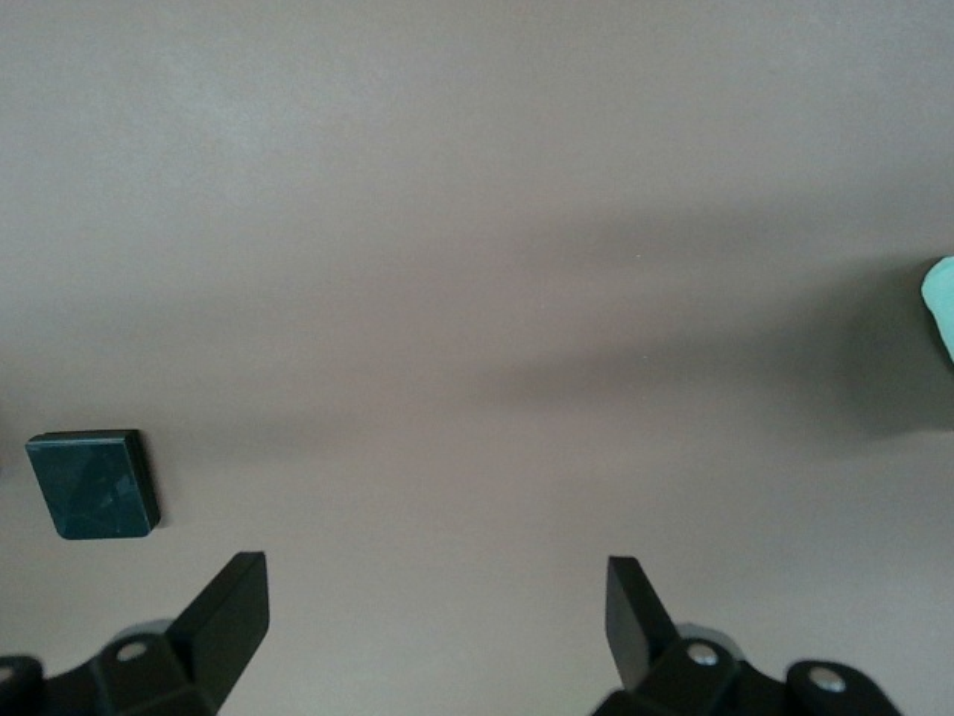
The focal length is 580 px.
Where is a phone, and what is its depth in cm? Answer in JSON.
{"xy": [94, 481], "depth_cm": 41.5}
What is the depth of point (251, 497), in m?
0.436
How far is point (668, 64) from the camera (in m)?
0.334
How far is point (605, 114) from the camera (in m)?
0.343
